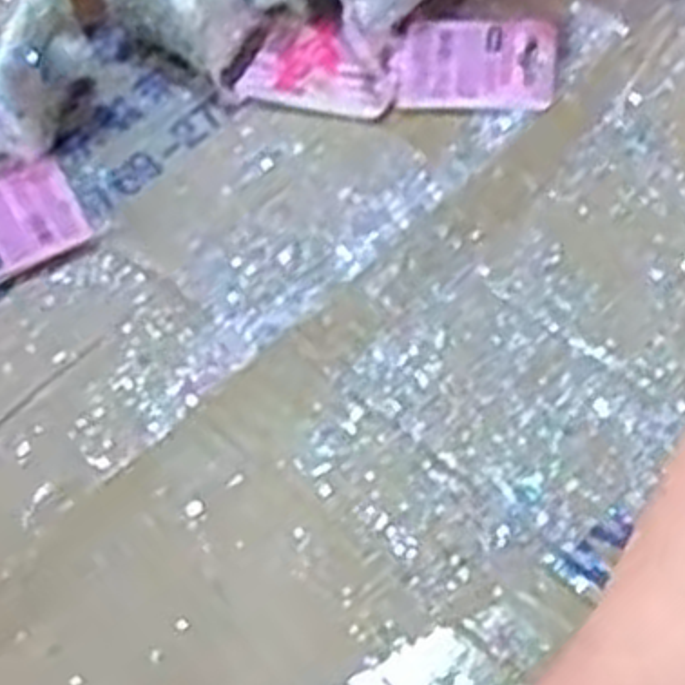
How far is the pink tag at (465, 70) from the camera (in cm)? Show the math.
Edges: (390, 64), (558, 64)
Actual span: about 6.6 cm
Span in pixels = 558 - 390 = 168 px
Focal length: about 1370 px
Distance = focal length * actual span / span in pixels = 1370 * 6.6 / 168 = 53.8 cm
